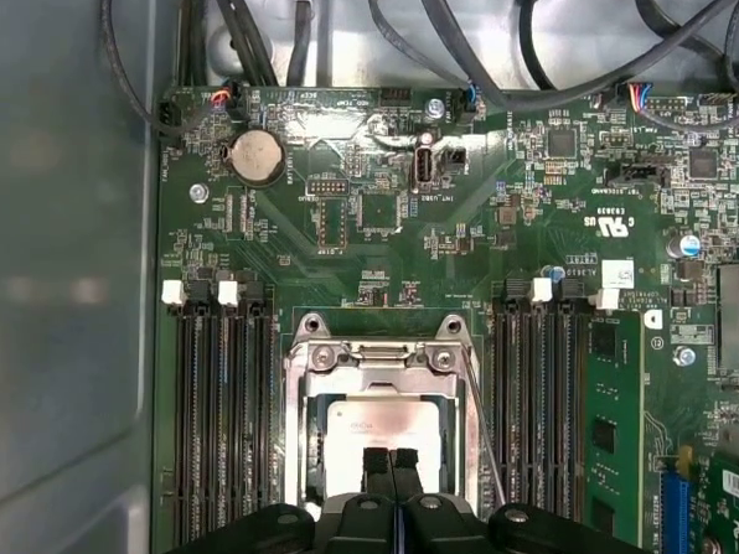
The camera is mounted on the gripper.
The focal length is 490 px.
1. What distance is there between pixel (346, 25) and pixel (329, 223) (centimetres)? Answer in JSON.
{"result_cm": 9.1}
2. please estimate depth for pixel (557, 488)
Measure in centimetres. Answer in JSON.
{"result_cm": 19.1}
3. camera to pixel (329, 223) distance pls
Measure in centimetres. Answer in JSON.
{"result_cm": 19.7}
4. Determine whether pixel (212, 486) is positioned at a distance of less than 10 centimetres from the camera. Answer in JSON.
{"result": false}
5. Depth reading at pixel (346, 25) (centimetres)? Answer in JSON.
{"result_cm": 21.5}
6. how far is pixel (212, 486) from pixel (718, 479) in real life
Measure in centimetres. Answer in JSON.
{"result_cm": 18.3}
